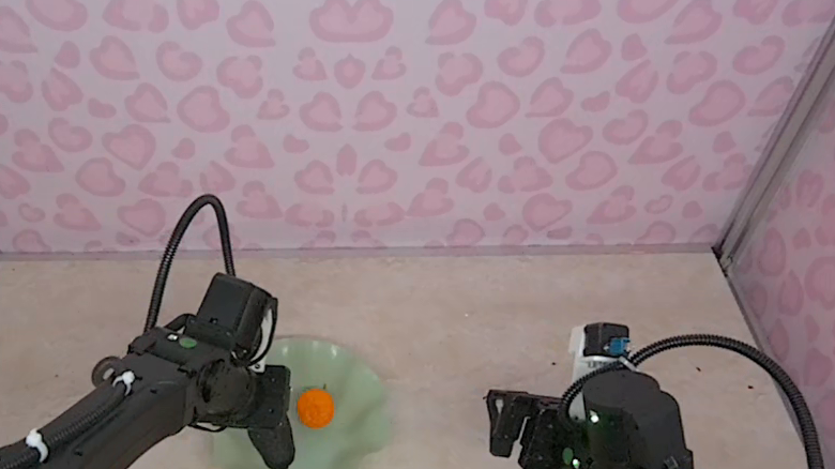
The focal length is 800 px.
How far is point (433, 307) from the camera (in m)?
1.167
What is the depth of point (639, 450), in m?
0.601
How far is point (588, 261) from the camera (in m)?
1.234
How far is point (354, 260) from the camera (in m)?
1.231
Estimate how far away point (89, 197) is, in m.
1.188
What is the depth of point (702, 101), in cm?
107.7
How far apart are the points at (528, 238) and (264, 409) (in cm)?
62.1
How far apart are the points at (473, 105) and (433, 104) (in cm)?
5.5
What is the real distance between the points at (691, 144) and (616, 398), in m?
0.675
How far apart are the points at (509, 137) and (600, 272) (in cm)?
26.5
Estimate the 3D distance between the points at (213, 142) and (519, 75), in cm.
42.1
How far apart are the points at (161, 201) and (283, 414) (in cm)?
50.6
